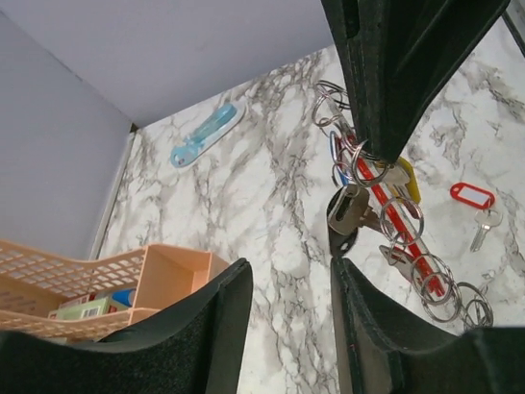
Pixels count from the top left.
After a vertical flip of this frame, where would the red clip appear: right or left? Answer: right
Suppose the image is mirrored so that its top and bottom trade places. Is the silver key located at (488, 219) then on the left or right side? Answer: right
